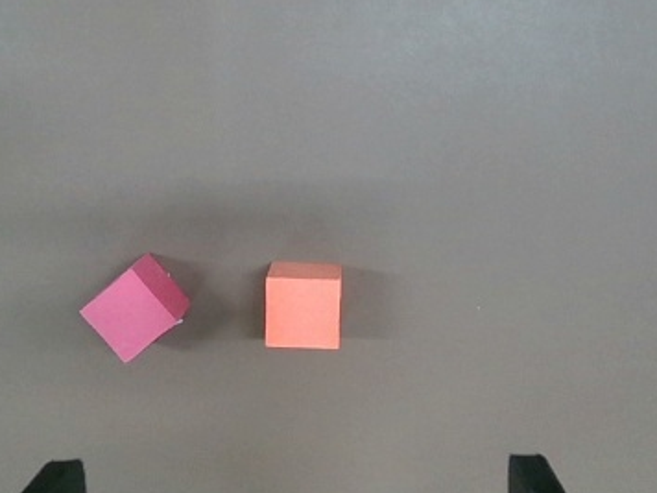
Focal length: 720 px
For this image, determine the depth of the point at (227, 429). 68.1 cm.
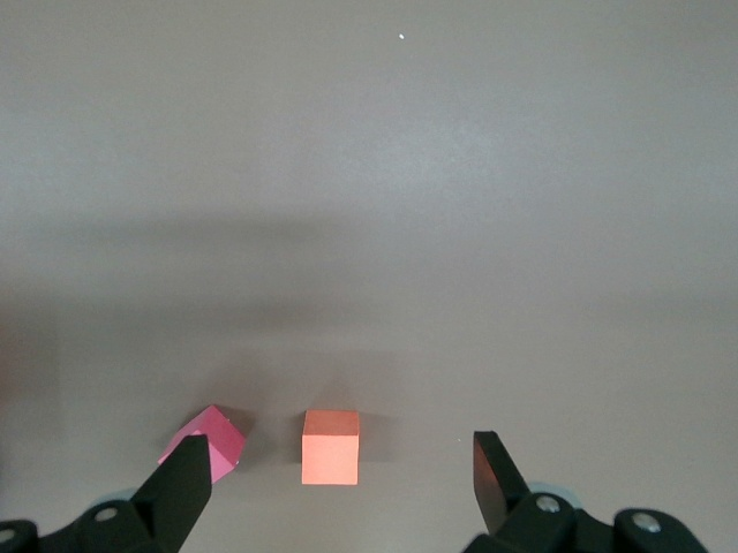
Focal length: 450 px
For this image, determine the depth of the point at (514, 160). 48.9 cm.
